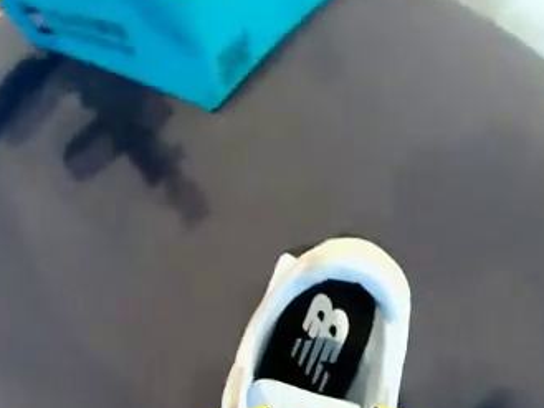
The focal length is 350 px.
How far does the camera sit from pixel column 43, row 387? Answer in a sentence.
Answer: The distance from the camera to pixel column 43, row 387 is 23.8 cm.
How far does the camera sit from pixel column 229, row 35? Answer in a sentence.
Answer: The distance from the camera to pixel column 229, row 35 is 25.1 cm.
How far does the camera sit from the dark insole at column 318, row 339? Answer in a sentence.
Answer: The distance from the camera to the dark insole at column 318, row 339 is 20.3 cm.
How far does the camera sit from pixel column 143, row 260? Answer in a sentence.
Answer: The distance from the camera to pixel column 143, row 260 is 27.0 cm.
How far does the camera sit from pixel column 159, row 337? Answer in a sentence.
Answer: The distance from the camera to pixel column 159, row 337 is 24.9 cm.
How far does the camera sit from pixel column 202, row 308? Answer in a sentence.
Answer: The distance from the camera to pixel column 202, row 308 is 25.5 cm.
